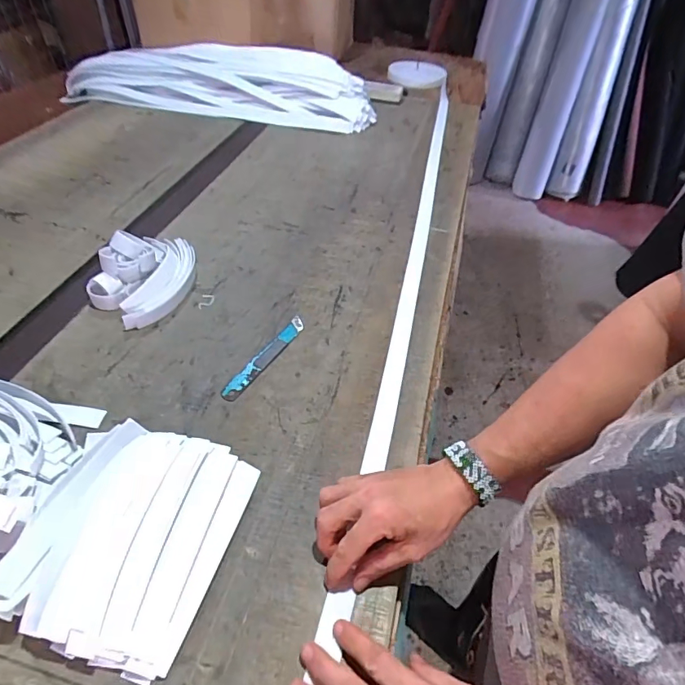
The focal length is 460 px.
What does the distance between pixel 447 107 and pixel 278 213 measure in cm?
63.0

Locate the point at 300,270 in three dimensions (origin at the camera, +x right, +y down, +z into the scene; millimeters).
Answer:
(-69, -119, 757)

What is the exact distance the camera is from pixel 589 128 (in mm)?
2391

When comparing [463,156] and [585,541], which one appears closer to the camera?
[585,541]

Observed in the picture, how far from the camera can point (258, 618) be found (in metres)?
0.40

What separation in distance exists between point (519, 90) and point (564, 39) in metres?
0.26

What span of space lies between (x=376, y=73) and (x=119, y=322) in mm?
1357

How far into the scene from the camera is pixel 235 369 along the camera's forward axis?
60.7cm

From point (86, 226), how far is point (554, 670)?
35.07 inches

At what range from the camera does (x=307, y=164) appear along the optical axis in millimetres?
1029

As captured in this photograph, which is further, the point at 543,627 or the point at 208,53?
the point at 208,53

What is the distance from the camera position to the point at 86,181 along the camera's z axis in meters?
0.94

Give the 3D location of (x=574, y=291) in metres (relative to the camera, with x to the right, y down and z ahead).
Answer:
(1.027, -0.226, 2.039)

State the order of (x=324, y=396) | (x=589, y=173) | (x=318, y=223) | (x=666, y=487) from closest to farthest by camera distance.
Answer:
(x=666, y=487)
(x=324, y=396)
(x=318, y=223)
(x=589, y=173)

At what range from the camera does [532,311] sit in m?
1.95

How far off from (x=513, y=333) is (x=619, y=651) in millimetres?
1736

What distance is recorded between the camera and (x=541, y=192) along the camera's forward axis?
2.46 m

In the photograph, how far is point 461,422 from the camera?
1.55 metres

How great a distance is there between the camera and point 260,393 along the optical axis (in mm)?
571

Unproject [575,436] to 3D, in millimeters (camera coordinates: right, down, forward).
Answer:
(196, 79, 387)

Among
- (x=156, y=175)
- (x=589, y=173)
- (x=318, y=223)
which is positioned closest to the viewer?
(x=318, y=223)

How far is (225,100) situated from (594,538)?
128.6 centimetres

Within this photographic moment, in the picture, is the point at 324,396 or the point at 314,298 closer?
the point at 324,396
